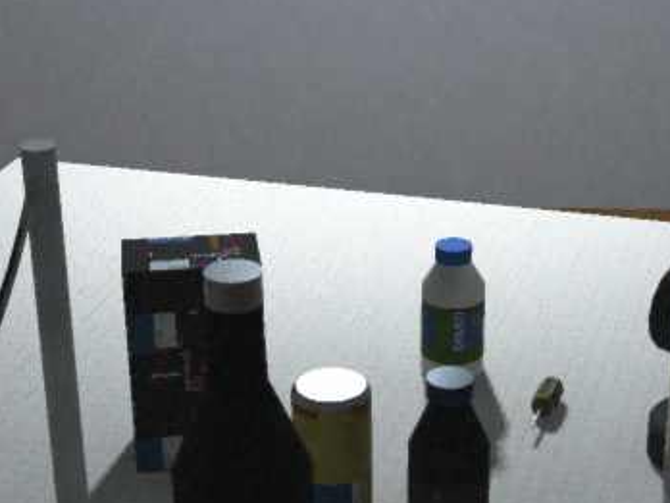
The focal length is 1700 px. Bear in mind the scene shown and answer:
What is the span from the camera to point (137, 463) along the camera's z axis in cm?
127.5

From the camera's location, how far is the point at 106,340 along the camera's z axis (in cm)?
148.7

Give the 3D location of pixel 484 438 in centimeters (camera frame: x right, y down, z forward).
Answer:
(9.5, 11.9, 107.6)

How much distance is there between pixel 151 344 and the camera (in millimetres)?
1237

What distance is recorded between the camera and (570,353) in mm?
1447

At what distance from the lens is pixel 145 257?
1238mm

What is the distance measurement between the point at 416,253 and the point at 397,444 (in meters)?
0.372

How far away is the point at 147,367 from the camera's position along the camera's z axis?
4.082 feet

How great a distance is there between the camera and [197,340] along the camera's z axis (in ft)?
4.069

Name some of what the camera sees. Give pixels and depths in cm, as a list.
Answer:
- screwdriver [545, 397]: 133.6 cm

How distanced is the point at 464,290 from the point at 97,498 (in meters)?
0.340

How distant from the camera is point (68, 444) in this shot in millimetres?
1099

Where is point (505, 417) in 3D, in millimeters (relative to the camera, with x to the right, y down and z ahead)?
(136, 132, 1346)
